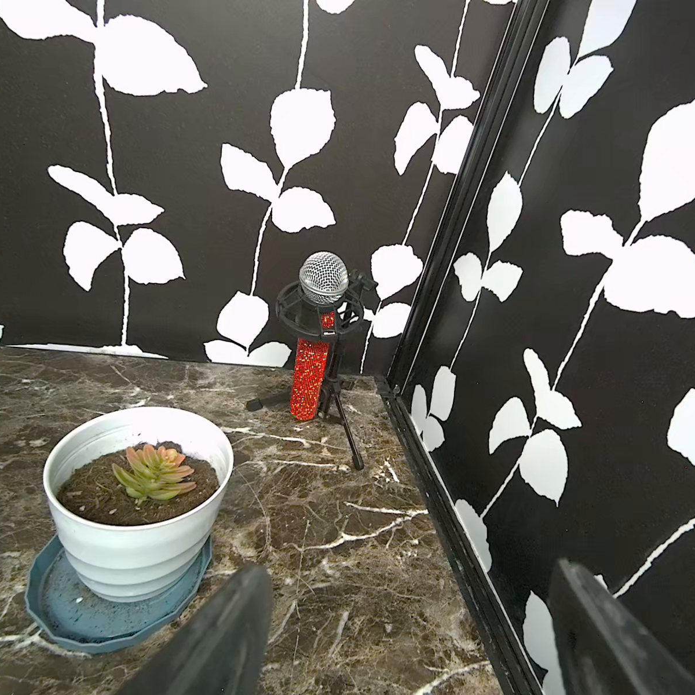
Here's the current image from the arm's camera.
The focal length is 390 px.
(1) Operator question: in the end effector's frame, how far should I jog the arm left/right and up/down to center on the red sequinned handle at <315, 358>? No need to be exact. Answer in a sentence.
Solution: The alignment correction needed for the red sequinned handle at <315, 358> in the end effector's frame is 0.11m to the left and 0.13m down.
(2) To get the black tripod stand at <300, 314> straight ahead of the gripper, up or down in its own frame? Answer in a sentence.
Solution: For pointing at the black tripod stand at <300, 314>, the required vertical shift in the gripper's own frame is down.
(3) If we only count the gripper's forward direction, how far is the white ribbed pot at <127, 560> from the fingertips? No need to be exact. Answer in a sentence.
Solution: Along the tool axis, the white ribbed pot at <127, 560> sits beyond the tool tip by 0.13m.
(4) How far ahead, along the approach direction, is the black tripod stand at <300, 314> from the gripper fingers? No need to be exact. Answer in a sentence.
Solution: For the fingertips to be even with the black tripod stand at <300, 314>, the arm must advance 0.34m.
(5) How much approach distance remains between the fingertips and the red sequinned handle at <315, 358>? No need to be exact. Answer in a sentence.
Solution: Projected onto the approach axis, the distance from the fingertips to the red sequinned handle at <315, 358> comes to 0.37m.
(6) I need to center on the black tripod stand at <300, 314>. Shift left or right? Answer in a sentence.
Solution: To bring the tool in line with the black tripod stand at <300, 314>, nudge it left.
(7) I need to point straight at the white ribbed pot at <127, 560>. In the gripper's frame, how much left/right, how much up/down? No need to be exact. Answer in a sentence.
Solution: The sideways and vertical offset from the gripper's axis to the white ribbed pot at <127, 560> is 0.21m to the left and 0.17m down.
